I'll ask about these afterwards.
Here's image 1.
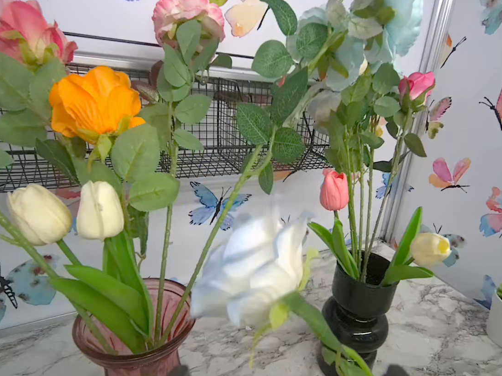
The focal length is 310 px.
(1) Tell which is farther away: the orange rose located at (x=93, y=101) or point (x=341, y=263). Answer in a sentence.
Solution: That would be point (x=341, y=263).
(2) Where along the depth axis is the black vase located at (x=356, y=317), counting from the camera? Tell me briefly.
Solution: Maybe 42.8 centimetres.
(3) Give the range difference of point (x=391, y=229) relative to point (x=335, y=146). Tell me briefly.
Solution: Roughly 44.2 centimetres farther from the camera.
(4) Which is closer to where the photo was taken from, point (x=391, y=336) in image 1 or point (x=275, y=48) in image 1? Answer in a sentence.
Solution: I'd say point (x=275, y=48) in image 1.
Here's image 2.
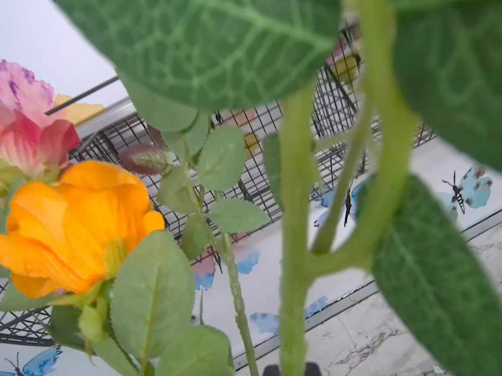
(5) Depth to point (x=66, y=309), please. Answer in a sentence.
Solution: It's about 18.4 centimetres away.
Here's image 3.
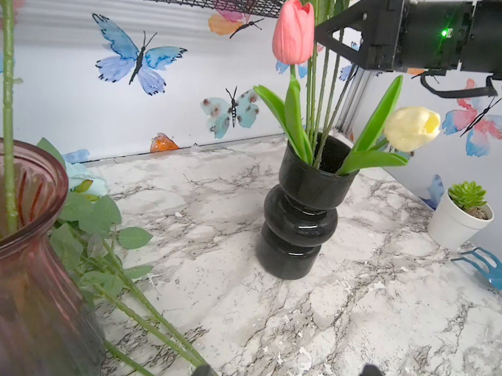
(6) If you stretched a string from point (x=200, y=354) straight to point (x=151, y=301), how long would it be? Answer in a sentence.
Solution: It comes to 8.6 centimetres.
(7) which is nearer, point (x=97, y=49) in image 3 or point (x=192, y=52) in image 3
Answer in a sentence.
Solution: Point (x=97, y=49) in image 3 is the nearer one.
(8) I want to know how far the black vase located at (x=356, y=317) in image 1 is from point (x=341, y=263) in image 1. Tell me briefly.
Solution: Best guess: 8.2 centimetres.
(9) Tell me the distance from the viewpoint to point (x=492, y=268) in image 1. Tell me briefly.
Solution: Looks like 68.6 centimetres.
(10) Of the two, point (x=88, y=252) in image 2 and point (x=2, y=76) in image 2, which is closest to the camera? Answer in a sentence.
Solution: That's point (x=88, y=252) in image 2.
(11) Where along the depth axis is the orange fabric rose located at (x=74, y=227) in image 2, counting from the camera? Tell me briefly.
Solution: About 15.1 centimetres from the camera.
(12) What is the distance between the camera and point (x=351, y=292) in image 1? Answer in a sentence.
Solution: It's roughly 41.0 centimetres from the lens.
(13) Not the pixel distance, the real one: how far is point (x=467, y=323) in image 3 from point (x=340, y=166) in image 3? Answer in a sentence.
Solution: My estimate is 32.8 centimetres.
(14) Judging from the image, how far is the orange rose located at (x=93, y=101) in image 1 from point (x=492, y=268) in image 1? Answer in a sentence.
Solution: My estimate is 86.5 centimetres.
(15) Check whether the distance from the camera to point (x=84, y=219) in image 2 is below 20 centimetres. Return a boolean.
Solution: true
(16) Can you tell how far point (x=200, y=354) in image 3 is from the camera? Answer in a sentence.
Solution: Its depth is about 34.3 centimetres.
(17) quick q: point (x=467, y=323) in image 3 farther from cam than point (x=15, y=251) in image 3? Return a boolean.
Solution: true
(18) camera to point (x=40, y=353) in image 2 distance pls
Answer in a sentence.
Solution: The depth is 48.1 centimetres.
